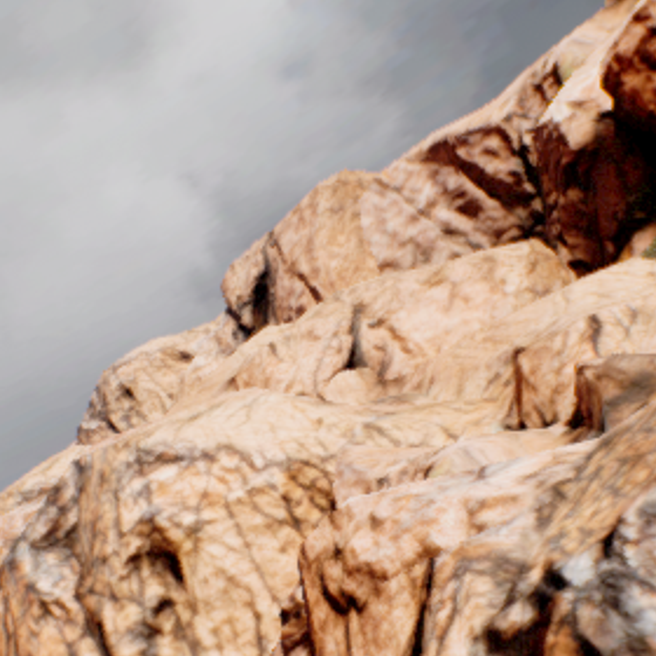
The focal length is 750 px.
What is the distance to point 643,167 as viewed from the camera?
51.0m

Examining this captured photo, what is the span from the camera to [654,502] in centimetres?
828

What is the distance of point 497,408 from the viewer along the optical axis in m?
27.4

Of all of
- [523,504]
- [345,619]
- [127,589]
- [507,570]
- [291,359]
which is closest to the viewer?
[507,570]

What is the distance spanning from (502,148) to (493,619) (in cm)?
6588

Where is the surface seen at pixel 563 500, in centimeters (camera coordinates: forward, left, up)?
(1015, -325, -242)

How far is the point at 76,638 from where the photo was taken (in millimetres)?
25960

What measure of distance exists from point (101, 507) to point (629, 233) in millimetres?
39033

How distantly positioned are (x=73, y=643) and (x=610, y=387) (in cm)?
2045

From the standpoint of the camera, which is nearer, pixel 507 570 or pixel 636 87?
pixel 507 570

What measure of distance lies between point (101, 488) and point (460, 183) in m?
55.7

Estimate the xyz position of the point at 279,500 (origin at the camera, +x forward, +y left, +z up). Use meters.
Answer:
(25.69, 1.70, -6.15)

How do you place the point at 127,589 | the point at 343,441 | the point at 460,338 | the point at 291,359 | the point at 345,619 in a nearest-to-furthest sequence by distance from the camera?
the point at 345,619
the point at 127,589
the point at 343,441
the point at 460,338
the point at 291,359

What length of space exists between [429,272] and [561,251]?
17.6m

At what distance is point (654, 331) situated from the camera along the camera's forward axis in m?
22.7

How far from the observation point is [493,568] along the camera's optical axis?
9622 mm

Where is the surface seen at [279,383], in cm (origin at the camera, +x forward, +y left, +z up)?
(4482, 290, -354)

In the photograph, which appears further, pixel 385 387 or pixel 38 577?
pixel 385 387

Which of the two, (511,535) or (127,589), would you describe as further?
(127,589)

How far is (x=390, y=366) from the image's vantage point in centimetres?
4383

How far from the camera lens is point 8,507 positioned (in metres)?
41.4

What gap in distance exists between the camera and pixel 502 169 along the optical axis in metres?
70.6

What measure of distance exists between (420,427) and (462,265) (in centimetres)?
1833
